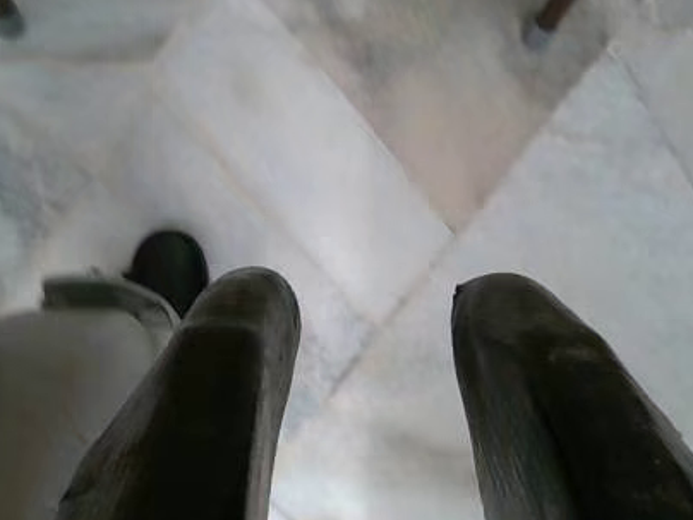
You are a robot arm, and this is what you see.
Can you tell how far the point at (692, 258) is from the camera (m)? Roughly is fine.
Approximately 0.71m.
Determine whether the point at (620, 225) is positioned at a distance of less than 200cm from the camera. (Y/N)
Y
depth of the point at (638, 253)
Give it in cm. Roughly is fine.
70cm or so.
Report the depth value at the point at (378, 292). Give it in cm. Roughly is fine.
About 66cm.
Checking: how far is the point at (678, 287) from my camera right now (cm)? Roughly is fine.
The camera is 71cm from the point at (678, 287).
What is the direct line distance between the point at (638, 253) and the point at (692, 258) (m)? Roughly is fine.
Just about 0.06m.
